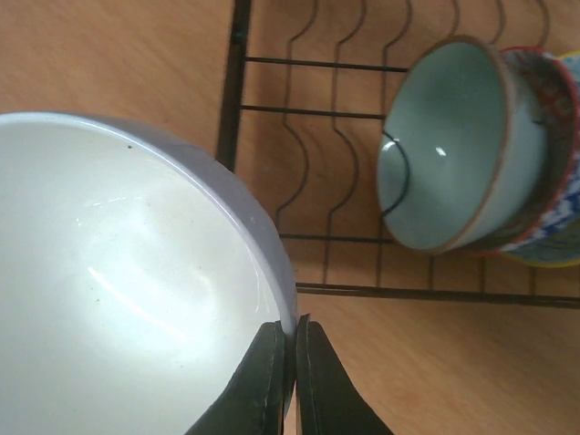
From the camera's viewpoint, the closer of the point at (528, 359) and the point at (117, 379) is the point at (117, 379).
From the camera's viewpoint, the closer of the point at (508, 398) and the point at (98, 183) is the point at (98, 183).
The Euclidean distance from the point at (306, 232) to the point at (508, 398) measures 18.5cm.
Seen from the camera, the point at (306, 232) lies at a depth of 26.6cm.
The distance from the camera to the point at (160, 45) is 28.4cm.
